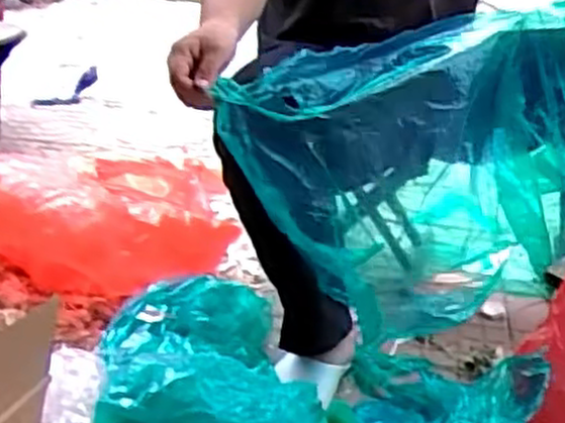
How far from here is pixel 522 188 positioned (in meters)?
1.264

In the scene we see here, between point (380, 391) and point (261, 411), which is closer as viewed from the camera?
point (261, 411)

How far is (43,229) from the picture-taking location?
1.464 m

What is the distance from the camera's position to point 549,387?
1.103m

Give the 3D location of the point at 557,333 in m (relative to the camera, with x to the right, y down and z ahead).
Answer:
(0.392, 0.175, 1.106)

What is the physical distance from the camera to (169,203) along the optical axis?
1.686m

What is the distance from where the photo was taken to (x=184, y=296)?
1.428 meters

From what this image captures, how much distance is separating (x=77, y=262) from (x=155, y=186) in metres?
0.349

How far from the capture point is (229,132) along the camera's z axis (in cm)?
103.1

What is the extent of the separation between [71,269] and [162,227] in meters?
0.189

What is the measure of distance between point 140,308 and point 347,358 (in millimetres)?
378

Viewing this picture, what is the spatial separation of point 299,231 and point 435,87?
0.925ft

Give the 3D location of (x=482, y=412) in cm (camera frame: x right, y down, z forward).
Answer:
(28.8, 29.0, 112.1)

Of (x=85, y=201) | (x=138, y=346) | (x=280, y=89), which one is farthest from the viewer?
(x=85, y=201)

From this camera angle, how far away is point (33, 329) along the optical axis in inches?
37.89

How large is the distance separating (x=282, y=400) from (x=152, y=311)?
373mm

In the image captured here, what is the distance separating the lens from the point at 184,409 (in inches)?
40.83

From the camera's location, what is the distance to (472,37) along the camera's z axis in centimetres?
117.4

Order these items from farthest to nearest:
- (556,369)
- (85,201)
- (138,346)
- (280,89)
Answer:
(85,201), (138,346), (556,369), (280,89)

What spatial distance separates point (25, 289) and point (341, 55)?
2.737 ft

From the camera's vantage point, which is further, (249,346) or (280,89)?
(249,346)

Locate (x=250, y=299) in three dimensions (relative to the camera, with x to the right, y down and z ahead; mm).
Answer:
(-59, 161, 1442)
